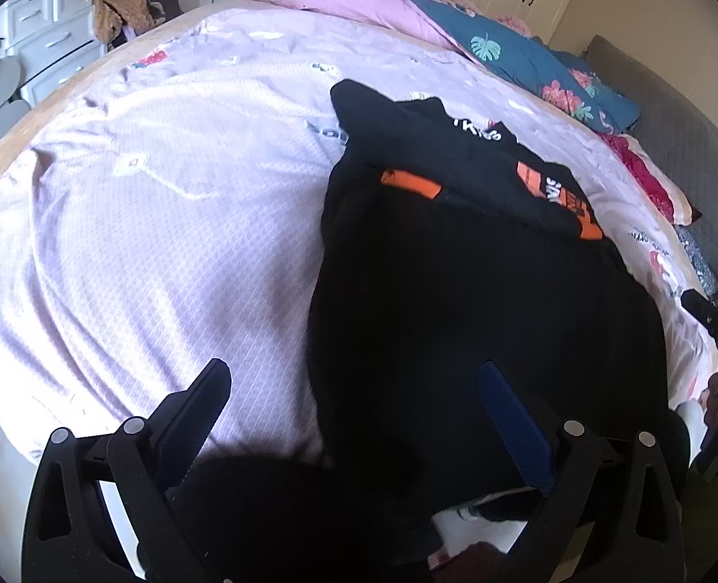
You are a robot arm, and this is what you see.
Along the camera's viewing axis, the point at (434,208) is 24 centimeters out.
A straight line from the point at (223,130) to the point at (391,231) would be 19 centimeters long.
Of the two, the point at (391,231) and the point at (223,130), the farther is the point at (223,130).
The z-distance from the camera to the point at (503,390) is 9 centimeters.
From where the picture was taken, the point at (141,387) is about 13 centimeters away.
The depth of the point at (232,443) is 13 centimeters.
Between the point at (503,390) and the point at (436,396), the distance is 7 centimeters.
